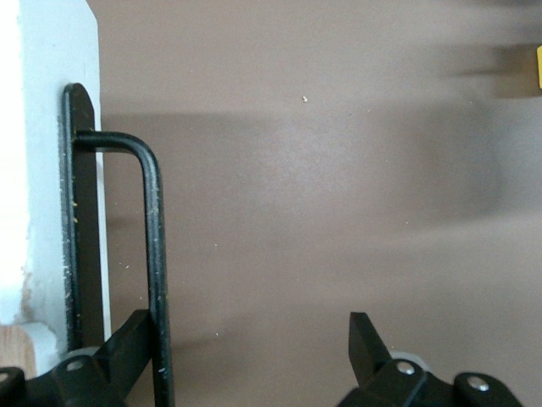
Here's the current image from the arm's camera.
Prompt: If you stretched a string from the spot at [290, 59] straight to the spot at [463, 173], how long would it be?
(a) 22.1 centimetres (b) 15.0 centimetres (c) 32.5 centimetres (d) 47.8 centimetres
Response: a

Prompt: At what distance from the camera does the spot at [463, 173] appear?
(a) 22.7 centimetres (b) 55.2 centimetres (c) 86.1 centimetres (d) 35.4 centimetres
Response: d

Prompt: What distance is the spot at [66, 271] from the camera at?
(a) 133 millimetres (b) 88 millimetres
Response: a

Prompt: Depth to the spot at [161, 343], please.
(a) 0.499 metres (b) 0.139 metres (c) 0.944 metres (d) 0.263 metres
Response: b

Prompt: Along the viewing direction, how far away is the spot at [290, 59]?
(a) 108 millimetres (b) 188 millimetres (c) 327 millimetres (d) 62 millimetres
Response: c

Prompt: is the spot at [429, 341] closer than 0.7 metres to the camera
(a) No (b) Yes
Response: b

